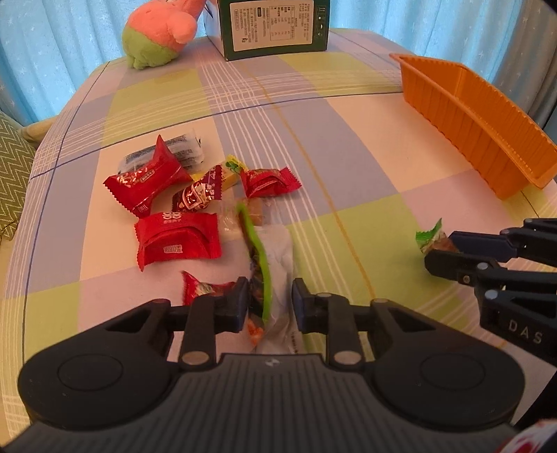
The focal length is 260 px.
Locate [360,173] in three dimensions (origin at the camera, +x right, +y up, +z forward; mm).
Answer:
(83, 44, 234)

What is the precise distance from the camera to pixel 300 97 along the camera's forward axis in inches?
12.25

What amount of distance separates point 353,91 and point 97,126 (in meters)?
0.370

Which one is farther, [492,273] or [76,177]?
[76,177]

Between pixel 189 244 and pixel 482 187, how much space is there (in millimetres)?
314

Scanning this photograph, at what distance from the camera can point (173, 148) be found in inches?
8.74

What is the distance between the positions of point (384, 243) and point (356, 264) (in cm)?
3.2

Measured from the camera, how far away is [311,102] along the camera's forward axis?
0.996ft

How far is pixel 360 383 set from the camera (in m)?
0.049

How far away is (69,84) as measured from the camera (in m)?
0.698

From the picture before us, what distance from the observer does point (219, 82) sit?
0.336 meters

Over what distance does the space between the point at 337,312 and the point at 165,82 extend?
16.34 inches

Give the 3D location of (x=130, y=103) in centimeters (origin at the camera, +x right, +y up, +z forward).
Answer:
(-21.1, 17.5, 31.9)

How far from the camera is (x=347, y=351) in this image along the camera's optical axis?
0.062m

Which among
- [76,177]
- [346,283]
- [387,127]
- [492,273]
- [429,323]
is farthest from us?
[387,127]

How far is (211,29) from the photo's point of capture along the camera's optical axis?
0.427 meters

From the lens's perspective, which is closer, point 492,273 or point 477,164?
point 492,273
